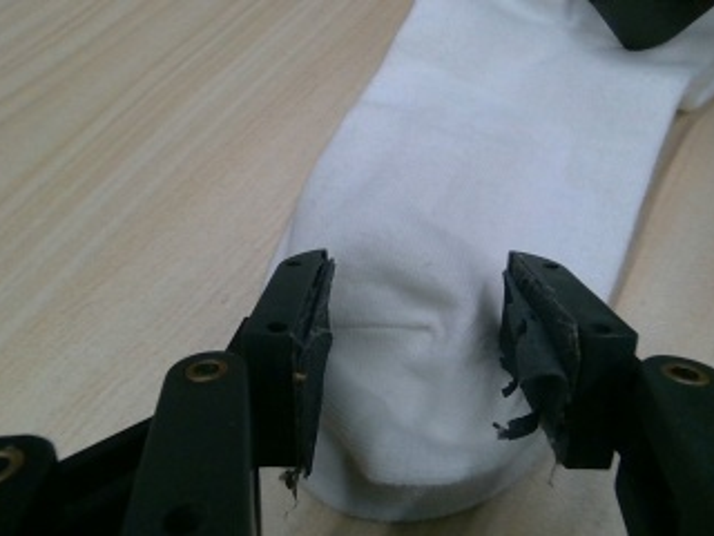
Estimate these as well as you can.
At which pixel can you see the white sock, and how far away, in centimeters?
Answer: <485, 177>, 11.7 cm
